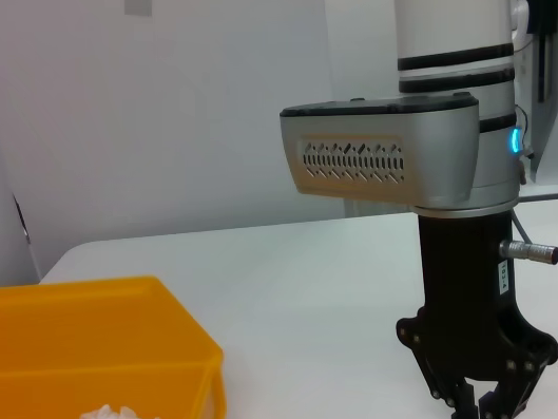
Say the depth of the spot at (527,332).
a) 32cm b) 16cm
a
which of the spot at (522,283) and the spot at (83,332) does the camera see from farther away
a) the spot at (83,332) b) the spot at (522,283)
b
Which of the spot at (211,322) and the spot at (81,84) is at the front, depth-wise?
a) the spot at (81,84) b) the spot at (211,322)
b
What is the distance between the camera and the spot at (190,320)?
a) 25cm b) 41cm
b
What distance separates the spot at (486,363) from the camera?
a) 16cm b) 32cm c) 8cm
b
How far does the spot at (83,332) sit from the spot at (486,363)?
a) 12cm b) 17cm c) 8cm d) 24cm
d
